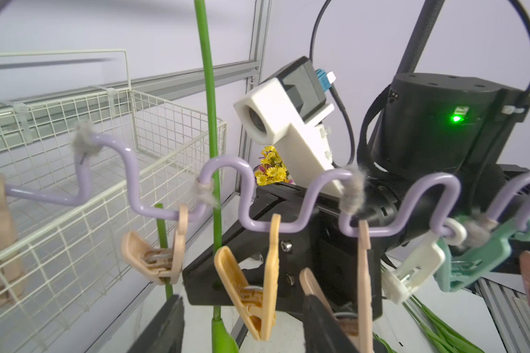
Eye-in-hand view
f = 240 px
Question: Robot, how far forward along the approach axis is the orange clothespin seen at column 250, row 295 from your fingertips? Reply in plain English.
Answer: Around 0.020 m forward.

Question: Is the gripper pointing at the orange clothespin seen at column 250, row 295 tightly enough, meaning within 0.039 m? Answer yes or no.
Answer: yes

